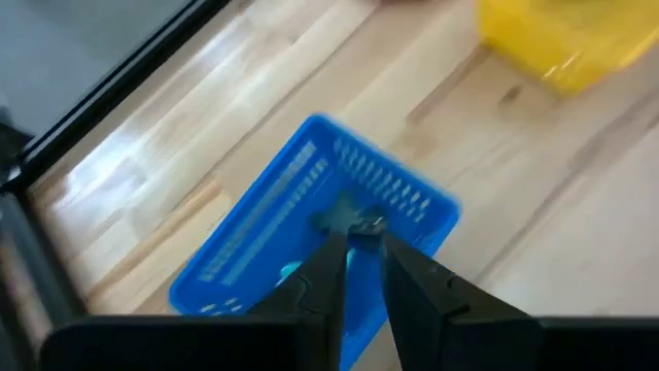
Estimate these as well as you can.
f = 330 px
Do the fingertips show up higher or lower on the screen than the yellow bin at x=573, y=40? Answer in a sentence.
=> The fingertips are lower in the picture.
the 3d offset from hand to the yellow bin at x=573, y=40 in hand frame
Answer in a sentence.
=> Head 143 mm right, 72 mm up and 134 mm forward.
